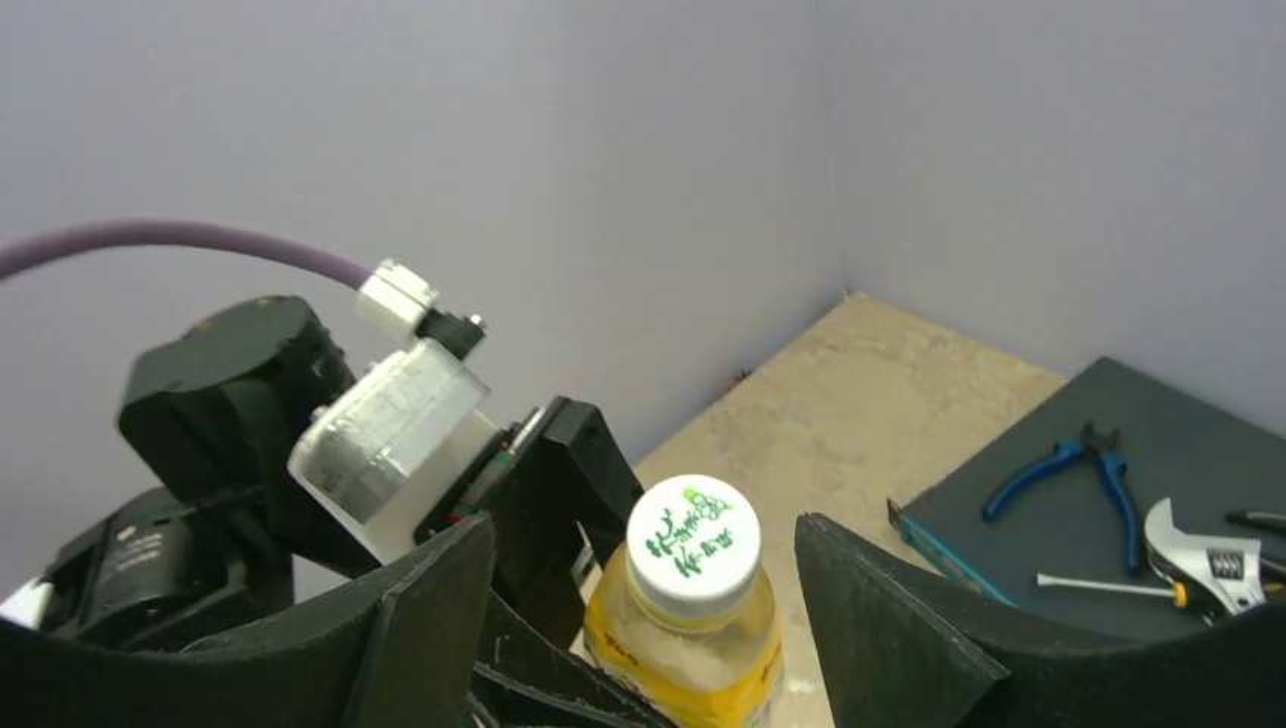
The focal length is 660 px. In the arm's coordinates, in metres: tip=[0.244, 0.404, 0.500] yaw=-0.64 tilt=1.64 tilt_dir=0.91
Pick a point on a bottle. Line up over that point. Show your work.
Bottle: pixel (681, 613)
Going straight down, the gripper lands at: (644, 533)
Offset right in the picture ≈ 0.005 m
Offset up in the picture ≈ -0.015 m
Picture right, in the arm's axes = (cos(yaw), sin(yaw)) = (cos(-0.64), sin(-0.64)) = (0.802, -0.597)
Picture up, in the arm's axes = (-sin(yaw), cos(yaw)) = (0.597, 0.802)
Move = offset right · picture right + offset up · picture up = 0.005 · (0.802, -0.597) + (-0.015) · (0.597, 0.802) = (-0.005, -0.015) m
Target = tip + move = (0.244, 0.404) + (-0.005, -0.015) = (0.239, 0.389) m
Distance to move = √((-0.005)² + (-0.015)²) = 0.016 m
Lined up before the move (within 0.02 m)? 0.016 < 0.02, so yes
